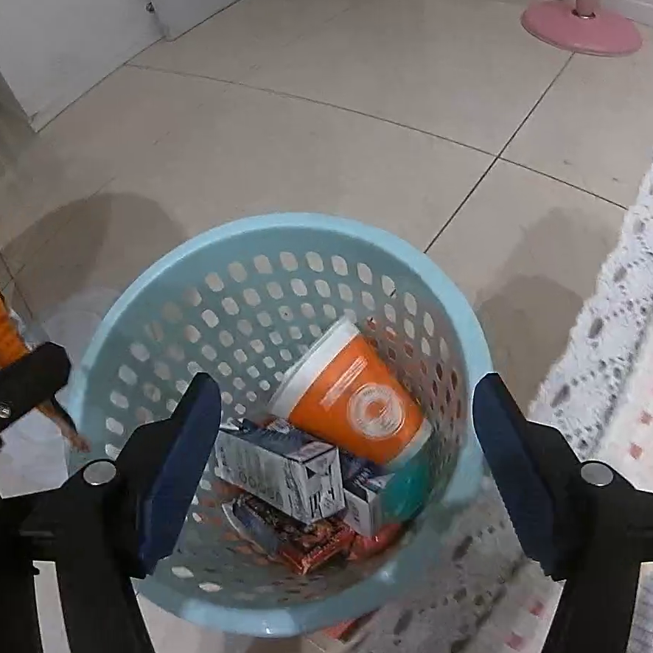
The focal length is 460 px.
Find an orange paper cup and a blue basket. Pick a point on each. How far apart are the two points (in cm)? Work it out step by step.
Orange paper cup: pixel (340, 393), depth: about 34.5 cm
Blue basket: pixel (238, 300), depth: about 36.7 cm
Difference across the image: about 11.1 cm
Depth difference = 36.7 - 34.5 = 2.2 cm
Distance = sqrt(difference across the image^2 + depth difference^2) = sqrt(11.1^2 + 2.2^2) = 11.3 cm
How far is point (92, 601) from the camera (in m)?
0.042
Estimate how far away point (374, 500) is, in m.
0.313
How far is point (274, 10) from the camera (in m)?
1.530
